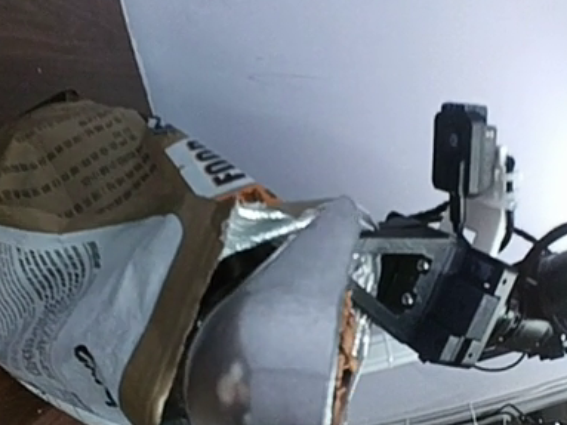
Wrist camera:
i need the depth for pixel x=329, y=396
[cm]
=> 8.9 centimetres
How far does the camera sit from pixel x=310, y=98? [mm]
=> 750 millimetres
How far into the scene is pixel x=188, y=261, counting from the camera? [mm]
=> 214 millimetres
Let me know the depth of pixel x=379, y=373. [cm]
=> 78.2 centimetres
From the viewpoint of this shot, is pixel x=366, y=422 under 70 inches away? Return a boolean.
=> True
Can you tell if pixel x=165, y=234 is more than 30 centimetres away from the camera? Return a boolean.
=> False
